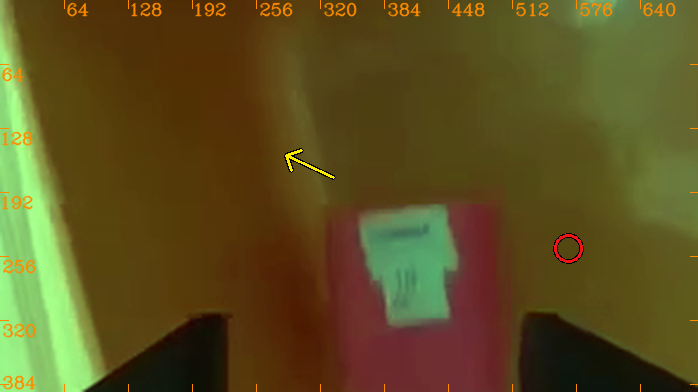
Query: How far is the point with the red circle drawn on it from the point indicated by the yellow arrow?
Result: 6.6 centimetres
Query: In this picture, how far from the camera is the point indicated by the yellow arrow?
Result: 18.0 centimetres
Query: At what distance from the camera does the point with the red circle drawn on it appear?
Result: 16.7 centimetres
